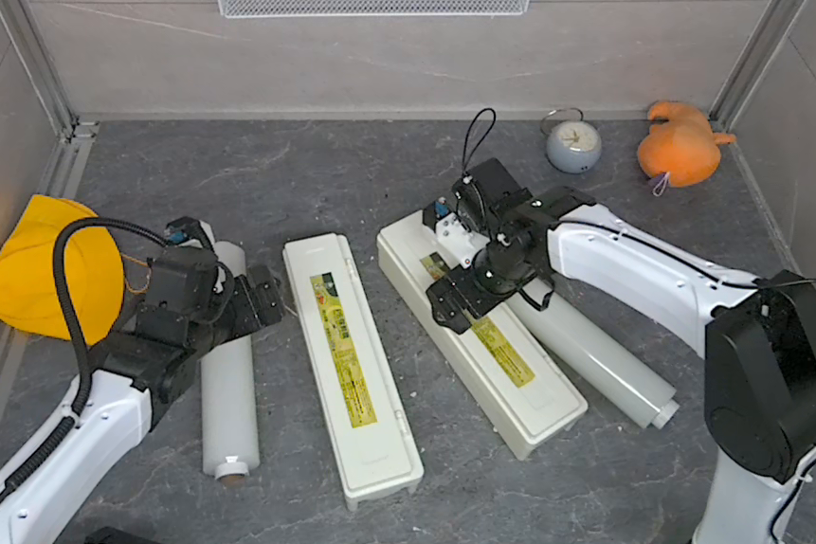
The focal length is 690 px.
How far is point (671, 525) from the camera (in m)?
0.811
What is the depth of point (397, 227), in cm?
97.1
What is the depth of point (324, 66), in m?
1.175
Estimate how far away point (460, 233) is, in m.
0.839
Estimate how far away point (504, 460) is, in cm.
85.9
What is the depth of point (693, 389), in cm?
91.1
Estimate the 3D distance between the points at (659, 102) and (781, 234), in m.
0.294
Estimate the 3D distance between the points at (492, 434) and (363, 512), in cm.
18.7
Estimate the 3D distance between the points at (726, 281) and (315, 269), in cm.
52.9
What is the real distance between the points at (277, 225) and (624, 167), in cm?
58.6
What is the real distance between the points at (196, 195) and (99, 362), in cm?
55.7
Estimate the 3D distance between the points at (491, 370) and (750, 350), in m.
0.393
